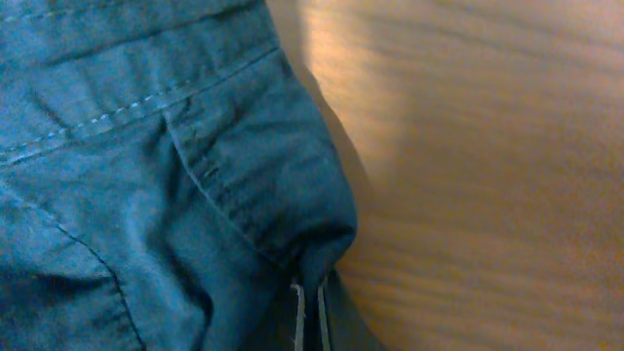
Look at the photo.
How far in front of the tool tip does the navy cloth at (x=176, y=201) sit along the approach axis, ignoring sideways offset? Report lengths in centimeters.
2.5 cm
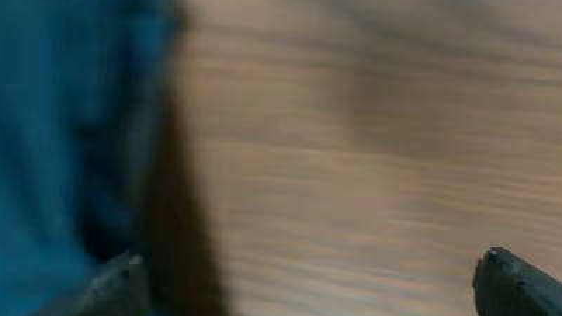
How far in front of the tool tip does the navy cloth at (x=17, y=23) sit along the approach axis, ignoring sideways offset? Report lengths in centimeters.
19.4 cm
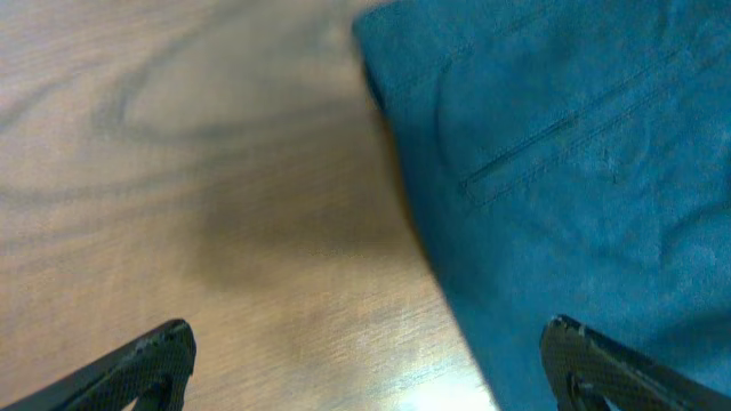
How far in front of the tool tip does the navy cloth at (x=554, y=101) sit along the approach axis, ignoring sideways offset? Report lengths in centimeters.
13.1 cm
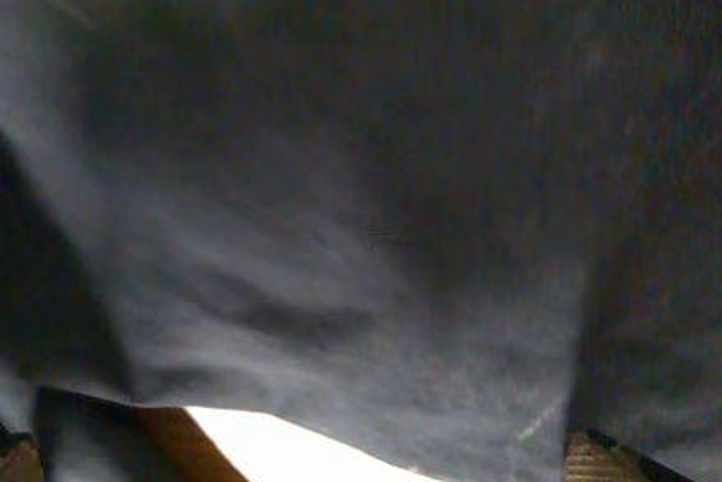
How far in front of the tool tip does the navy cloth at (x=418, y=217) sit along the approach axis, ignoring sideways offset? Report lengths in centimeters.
1.8 cm
